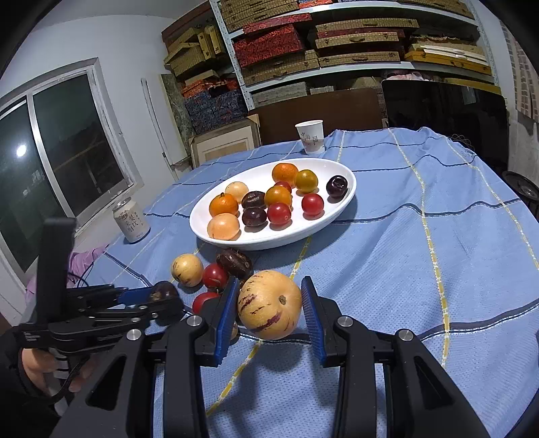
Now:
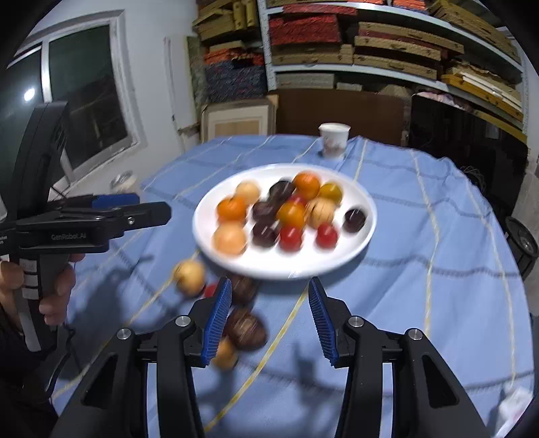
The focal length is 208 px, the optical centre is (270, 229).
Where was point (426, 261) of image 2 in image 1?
[417, 207]
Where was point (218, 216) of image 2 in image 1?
[211, 212]
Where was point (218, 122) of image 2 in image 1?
[207, 151]
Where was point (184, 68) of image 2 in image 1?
[165, 105]
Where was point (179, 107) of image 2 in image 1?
[168, 143]
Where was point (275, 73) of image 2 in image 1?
[251, 93]
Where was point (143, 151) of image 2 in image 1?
[141, 190]
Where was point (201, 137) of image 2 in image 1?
[193, 167]
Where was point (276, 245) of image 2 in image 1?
[268, 223]
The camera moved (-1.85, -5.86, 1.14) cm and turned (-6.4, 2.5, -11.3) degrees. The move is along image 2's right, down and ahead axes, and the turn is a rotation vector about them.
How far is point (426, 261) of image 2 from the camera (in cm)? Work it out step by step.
In image 1: (417, 207)
Lens distortion: too large to triangulate
Depth ≈ 20.8 cm
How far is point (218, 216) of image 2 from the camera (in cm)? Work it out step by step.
In image 1: (211, 212)
Lens distortion: small
Without the rotation = (211, 212) rotated by (6.4, -2.5, 11.3) degrees = (207, 175)
Shift in y = 175 − 216 = -41 px
Pixels from centre = 175 − 229 = -54 px
Depth = (focal length × move down − pixels from centre × move ahead) / shift = (208 × (-5.86) − (-54) × 1.14) / (-41) = (-1218.88 − (-61.56)) / (-41) = -1157.32 / (-41) = 28.2 cm
